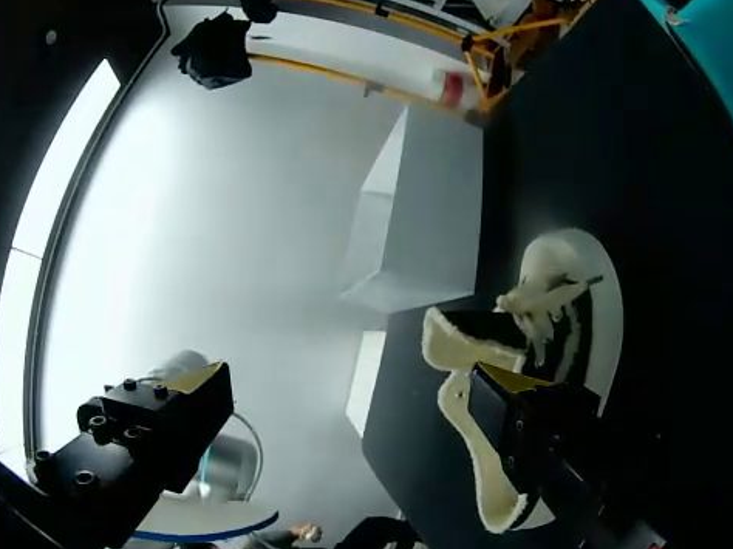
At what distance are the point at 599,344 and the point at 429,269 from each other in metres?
0.264

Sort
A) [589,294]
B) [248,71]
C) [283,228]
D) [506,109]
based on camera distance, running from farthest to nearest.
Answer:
[283,228], [248,71], [506,109], [589,294]

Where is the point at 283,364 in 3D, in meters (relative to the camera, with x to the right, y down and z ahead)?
(-0.402, 0.444, 1.529)

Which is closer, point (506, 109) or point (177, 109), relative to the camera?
point (506, 109)

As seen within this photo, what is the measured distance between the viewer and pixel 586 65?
245 millimetres

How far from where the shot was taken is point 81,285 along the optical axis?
4.328 ft

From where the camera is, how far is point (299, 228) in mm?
1644

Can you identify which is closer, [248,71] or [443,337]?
[443,337]

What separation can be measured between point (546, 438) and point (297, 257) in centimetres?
161.2

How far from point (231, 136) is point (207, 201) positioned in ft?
1.366

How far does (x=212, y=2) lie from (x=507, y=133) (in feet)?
7.560

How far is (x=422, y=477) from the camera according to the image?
0.422m

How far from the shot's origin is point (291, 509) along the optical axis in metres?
1.404

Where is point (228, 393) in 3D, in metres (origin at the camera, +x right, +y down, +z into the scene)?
(-0.051, 0.045, 0.108)

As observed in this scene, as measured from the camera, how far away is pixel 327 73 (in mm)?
1263

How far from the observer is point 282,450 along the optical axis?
1455 millimetres

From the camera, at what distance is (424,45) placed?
1746 millimetres

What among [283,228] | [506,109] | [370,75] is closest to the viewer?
[506,109]

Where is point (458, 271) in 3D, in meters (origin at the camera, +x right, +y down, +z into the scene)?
(0.127, -0.003, 0.440)

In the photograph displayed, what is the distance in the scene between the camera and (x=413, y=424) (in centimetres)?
51.3

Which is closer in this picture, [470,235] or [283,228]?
[470,235]

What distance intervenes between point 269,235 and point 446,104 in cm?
156.5

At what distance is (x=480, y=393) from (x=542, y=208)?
296 millimetres
